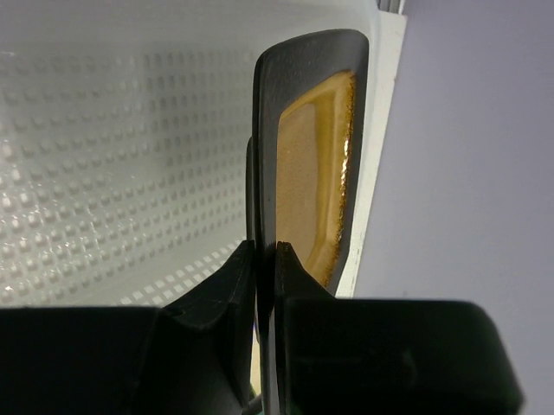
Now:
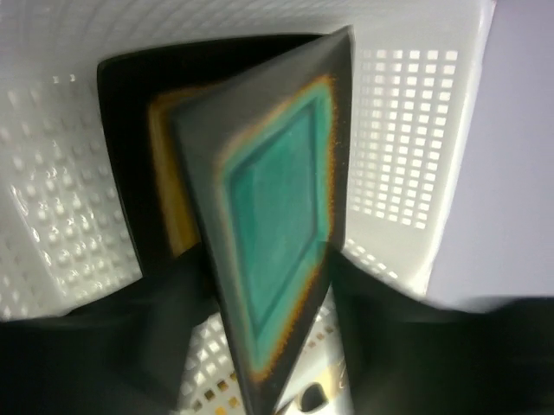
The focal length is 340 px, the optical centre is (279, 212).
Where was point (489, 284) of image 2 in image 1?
[411, 278]
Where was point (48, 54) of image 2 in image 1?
out of view
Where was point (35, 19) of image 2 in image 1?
out of view
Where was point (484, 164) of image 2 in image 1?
[404, 166]
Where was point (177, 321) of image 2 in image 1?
on the gripper
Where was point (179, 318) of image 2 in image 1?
on the gripper
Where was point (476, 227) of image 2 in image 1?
[399, 225]
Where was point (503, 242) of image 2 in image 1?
[421, 239]
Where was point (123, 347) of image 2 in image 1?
on the gripper
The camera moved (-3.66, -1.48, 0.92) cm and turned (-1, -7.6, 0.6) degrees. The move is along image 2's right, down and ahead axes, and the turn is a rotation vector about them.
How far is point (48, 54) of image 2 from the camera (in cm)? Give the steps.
In image 1: out of view, so can't triangulate
Depth ≈ 15.8 cm
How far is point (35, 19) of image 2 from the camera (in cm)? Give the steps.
In image 1: out of view, so can't triangulate
Depth ≈ 11.7 cm
